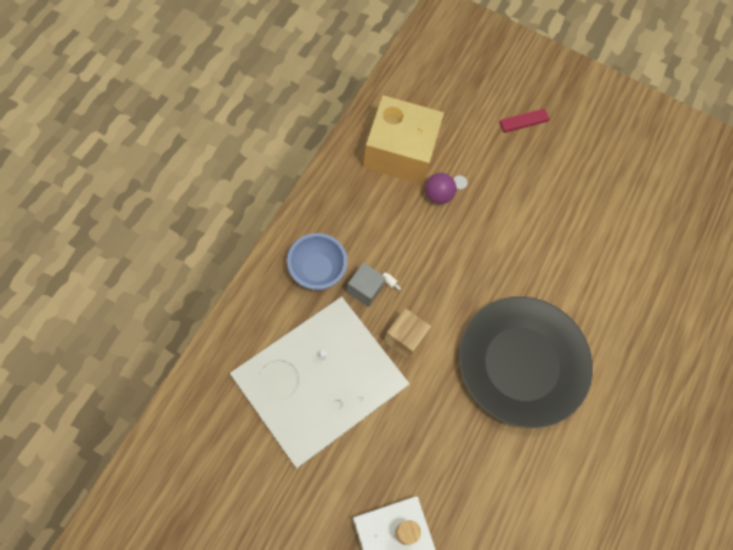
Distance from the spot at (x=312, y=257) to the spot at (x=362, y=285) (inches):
3.6 inches
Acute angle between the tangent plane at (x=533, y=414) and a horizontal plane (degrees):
27 degrees
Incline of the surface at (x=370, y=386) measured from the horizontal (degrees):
0 degrees
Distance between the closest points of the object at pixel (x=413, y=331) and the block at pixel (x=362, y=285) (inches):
1.7 inches
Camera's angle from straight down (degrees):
22 degrees
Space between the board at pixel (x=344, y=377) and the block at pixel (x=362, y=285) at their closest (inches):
0.4 inches
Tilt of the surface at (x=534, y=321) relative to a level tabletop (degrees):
25 degrees
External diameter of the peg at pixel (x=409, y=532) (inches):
1.1 inches
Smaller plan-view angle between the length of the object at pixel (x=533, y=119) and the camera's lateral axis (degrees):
19 degrees
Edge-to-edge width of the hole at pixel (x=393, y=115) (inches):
1.2 inches
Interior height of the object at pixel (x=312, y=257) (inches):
1.0 inches
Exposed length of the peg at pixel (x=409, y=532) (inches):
1.4 inches
